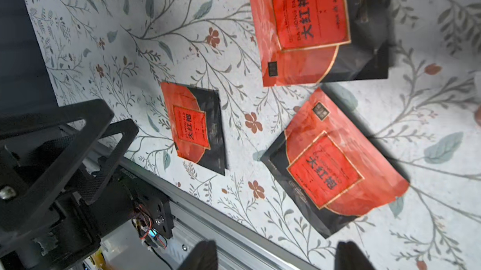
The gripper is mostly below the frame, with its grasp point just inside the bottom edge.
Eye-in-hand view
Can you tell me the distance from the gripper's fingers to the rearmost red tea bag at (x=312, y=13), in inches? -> 4.8
